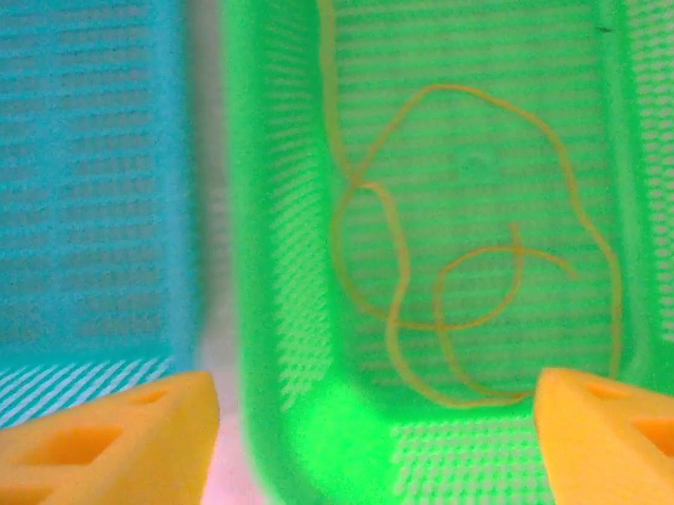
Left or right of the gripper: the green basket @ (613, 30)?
right

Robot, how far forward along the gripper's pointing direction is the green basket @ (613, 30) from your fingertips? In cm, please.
26.1

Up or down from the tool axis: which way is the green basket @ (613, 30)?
up

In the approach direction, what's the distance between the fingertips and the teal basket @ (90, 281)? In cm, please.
18.6

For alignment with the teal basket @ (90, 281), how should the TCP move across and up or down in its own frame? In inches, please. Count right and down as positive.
-7.1, 3.9

